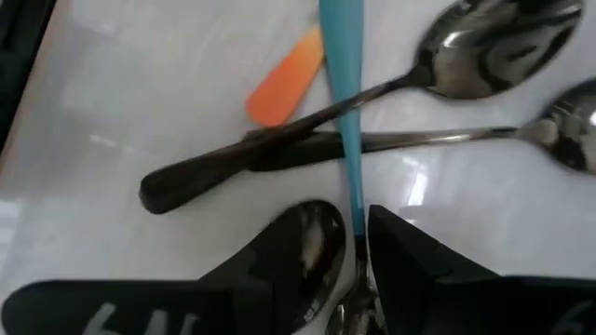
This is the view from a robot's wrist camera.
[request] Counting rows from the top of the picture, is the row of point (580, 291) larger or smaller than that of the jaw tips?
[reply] larger
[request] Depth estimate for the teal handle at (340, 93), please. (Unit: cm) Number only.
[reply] 11.3
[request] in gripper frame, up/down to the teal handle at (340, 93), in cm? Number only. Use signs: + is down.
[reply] -4.3
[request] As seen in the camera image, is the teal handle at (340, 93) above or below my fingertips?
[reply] above
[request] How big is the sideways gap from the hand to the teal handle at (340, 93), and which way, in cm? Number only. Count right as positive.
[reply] 0.3
